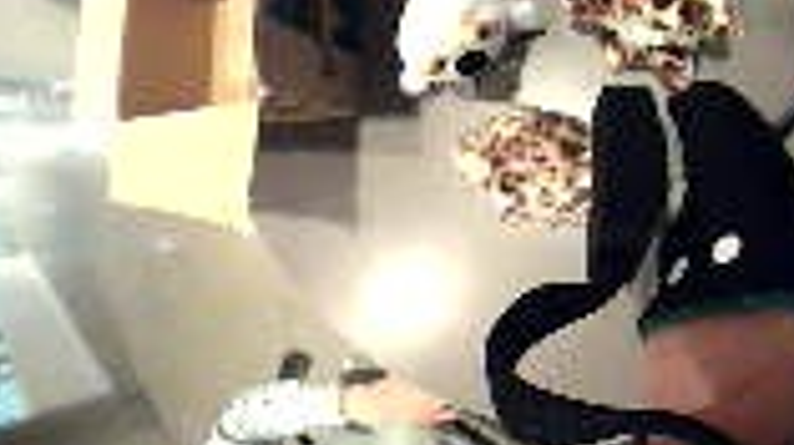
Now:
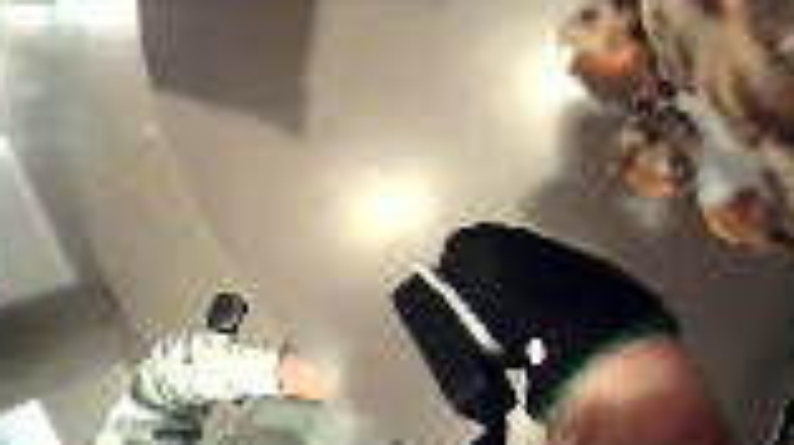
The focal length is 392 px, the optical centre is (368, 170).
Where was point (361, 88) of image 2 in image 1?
[385, 198]
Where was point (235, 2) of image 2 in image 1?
[306, 156]
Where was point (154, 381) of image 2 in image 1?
[235, 422]
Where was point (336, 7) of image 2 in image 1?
[367, 162]
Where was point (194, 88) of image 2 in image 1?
[283, 206]
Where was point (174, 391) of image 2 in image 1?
[254, 430]
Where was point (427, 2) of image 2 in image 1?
[411, 153]
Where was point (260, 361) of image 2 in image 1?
[325, 399]
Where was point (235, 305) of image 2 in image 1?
[299, 360]
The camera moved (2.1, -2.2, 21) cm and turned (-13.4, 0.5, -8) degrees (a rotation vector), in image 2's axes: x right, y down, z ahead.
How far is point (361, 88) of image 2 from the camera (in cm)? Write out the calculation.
Same point in image 1: (385, 198)
Lens distortion: small
Corrected for the turn = (385, 198) rotated by (13.4, -0.5, 8) degrees = (384, 108)
Disparity in x = 384 - 361 = 23 px
Pixels from centre = 384 - 368 = 16 px
Depth = (focal length * move right - pixels from centre * move ahead) / disparity = (392 * 2.1 - 16 * 21) / 23 = (823.2 - 336) / 23 = 487.2 / 23 = 21.2 cm
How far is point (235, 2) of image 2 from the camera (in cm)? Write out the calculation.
Same point in image 1: (306, 156)
Lens distortion: too large to triangulate
Estimated depth: about 24.5 cm
